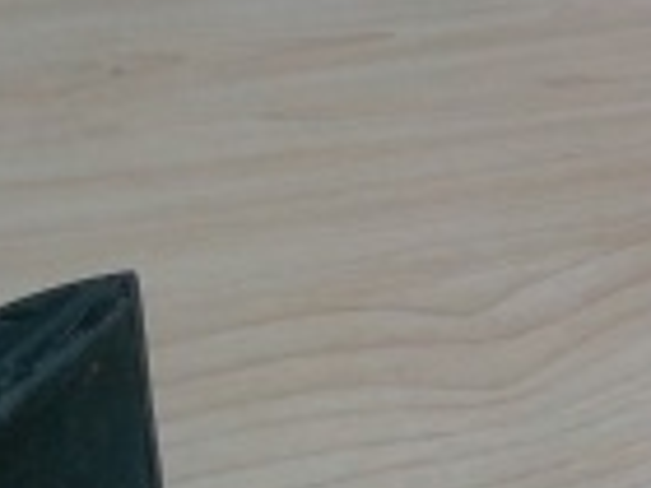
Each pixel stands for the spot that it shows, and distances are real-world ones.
[request] distance from pixel column 471, row 67 to pixel column 430, row 48?
[reply] approx. 2.2 centimeters
[request] distance from pixel column 160, row 72 to pixel column 230, row 151?
[reply] approx. 5.9 centimeters
[request] distance from pixel column 216, row 123 to pixel column 351, row 127?
[reply] approx. 3.9 centimeters
[request] Pixel column 430, row 48 is less than 83 centimeters from camera, true? (yes/no)
[reply] yes
[request] does pixel column 216, row 123 exceed 50 centimeters in distance from the camera
(yes/no)
[reply] no
[request] Out of pixel column 230, row 151 and pixel column 402, row 369, which one is the farther away?
[reply] pixel column 230, row 151
